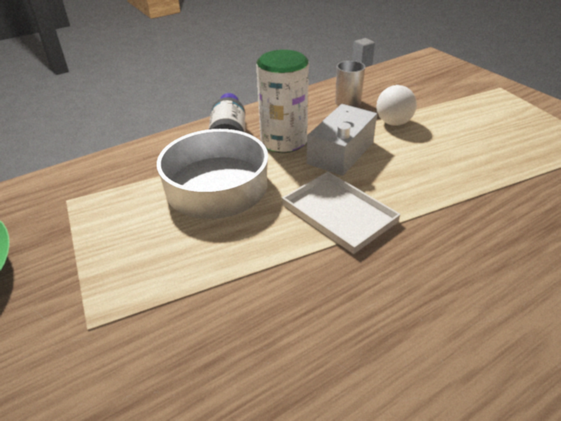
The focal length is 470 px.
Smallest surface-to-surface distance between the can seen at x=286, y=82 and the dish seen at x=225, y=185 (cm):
3.4
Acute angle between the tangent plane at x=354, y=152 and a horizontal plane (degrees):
90
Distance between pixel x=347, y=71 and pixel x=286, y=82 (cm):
20.8
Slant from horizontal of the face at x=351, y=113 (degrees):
1
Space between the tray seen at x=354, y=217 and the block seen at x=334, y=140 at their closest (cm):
1.5
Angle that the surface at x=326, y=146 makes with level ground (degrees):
90
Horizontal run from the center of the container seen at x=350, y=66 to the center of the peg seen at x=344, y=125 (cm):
18.2
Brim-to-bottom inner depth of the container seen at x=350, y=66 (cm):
5.7
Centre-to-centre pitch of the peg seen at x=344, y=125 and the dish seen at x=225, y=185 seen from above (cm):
16.6
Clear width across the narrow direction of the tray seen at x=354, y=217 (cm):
7.4
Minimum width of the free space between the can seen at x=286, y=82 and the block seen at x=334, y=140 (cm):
2.2
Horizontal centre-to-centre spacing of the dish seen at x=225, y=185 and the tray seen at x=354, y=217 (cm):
15.9
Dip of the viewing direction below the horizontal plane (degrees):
40
